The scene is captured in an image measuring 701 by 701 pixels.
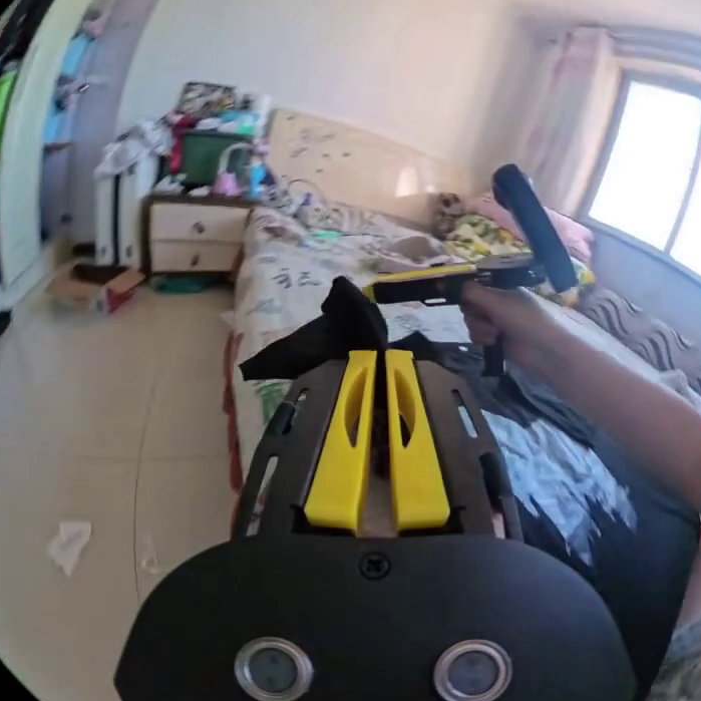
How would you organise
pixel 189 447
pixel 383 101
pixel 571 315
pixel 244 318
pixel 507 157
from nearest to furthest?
pixel 244 318, pixel 189 447, pixel 571 315, pixel 383 101, pixel 507 157

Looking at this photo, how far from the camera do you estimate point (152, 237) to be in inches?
50.42

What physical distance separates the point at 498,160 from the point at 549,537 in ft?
9.900

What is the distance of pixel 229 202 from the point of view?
1354mm

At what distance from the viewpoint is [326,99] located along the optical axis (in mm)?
1542

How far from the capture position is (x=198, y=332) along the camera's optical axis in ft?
4.076

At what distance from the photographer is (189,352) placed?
1123mm

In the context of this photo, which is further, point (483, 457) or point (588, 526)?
point (588, 526)

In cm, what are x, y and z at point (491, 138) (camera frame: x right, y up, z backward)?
(128.2, 201.1, -198.1)

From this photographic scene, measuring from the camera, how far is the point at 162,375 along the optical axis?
98.2 cm

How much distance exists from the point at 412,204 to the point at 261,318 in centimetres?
215.3

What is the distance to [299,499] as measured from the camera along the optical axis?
66 millimetres

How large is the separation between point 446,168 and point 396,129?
59.4 cm

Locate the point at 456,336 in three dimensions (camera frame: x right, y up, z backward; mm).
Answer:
(244, 32, -616)

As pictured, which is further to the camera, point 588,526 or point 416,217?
point 416,217

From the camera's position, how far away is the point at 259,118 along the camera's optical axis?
4.610 feet

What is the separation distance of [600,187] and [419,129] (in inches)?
63.57

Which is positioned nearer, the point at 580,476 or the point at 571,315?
the point at 580,476

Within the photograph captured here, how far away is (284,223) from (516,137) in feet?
7.824

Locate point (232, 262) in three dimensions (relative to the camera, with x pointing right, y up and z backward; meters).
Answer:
(-0.696, 0.504, -1.525)

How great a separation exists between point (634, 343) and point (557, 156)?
5.374 ft

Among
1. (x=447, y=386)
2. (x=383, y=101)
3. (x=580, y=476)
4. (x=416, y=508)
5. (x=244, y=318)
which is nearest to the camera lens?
(x=416, y=508)

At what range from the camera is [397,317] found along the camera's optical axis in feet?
2.066
